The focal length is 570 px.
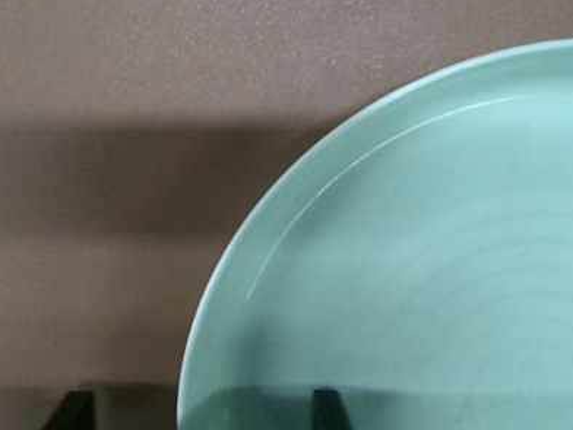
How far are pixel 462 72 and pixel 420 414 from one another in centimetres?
8.7

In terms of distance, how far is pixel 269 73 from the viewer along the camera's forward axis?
135 mm

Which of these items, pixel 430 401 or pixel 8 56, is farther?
pixel 430 401

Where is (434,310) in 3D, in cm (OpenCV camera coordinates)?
(3.7, 2.4, 14.6)

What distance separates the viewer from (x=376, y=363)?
0.15 meters

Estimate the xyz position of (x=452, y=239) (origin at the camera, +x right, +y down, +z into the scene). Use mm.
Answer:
(40, 6, 142)

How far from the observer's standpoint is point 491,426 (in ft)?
0.50

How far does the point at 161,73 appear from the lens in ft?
0.44

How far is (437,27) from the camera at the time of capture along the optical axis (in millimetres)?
135

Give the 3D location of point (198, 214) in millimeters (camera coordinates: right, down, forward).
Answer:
(-22, 0, 142)

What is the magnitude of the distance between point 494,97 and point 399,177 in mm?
28

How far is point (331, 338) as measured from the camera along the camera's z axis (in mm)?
146

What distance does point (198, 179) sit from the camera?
140 millimetres

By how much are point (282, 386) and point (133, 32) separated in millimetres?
96

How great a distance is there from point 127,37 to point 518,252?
0.354 feet

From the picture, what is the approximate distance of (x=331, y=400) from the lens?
149 millimetres

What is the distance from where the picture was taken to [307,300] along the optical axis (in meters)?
0.14

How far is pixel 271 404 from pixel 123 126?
80 mm

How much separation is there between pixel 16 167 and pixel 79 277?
0.03 m
